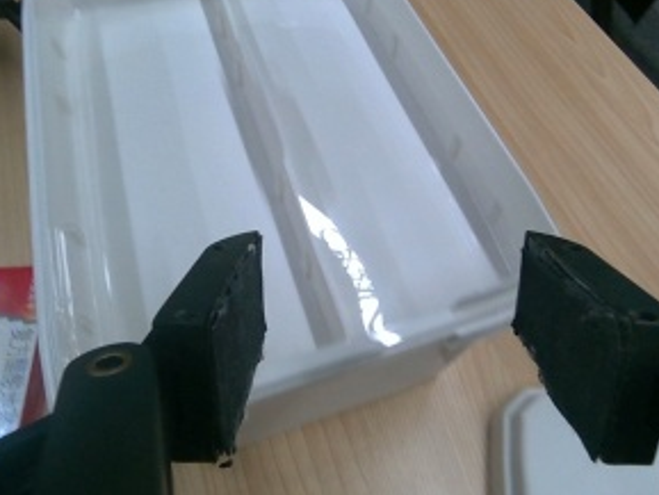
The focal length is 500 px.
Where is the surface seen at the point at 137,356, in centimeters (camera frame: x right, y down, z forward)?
(-2.5, 1.5, 6.7)

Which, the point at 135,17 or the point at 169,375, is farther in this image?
the point at 135,17

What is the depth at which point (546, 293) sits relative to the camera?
0.09m

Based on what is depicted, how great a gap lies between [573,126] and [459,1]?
0.579ft

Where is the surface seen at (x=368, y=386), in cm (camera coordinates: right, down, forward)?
(2.0, 7.1, 25.3)

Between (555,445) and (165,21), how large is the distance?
375mm

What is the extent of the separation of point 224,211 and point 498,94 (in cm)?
25.9

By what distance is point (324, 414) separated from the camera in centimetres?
26.9

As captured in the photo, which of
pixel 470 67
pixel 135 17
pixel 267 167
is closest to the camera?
pixel 267 167

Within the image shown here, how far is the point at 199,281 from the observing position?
0.08 meters

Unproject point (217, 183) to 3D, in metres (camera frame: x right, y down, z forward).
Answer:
(-0.068, -0.039, 0.306)

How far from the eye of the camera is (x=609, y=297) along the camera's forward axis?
72 mm

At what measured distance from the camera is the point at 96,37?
351 mm

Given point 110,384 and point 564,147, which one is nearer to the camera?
point 110,384

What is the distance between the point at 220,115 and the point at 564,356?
29.3 cm

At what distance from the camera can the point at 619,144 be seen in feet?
1.29

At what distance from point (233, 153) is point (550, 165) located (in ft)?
0.79

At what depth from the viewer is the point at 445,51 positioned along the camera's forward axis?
0.43m

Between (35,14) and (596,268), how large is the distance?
29.7 centimetres

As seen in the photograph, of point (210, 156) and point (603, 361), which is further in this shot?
point (210, 156)

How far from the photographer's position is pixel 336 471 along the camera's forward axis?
0.26 m

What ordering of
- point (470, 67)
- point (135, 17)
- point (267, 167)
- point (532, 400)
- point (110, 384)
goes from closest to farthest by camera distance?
point (110, 384)
point (532, 400)
point (267, 167)
point (135, 17)
point (470, 67)

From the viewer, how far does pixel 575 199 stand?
0.36 metres
